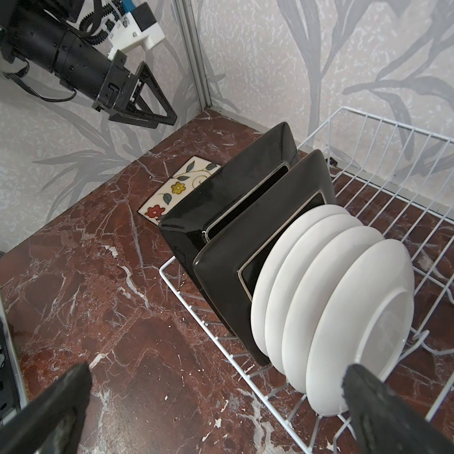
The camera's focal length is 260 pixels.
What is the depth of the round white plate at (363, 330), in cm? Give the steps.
Real size ≈ 19.0 cm
Edges: (325, 415), (400, 242)
Size in the image = √((400 - 325)² + (415 - 242)²) = 189 px
Depth = focal length × real size / size in the image = 260 × 19.0 / 189 = 26.1 cm
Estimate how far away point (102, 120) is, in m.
0.688
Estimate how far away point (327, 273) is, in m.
0.248
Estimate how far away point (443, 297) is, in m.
0.377
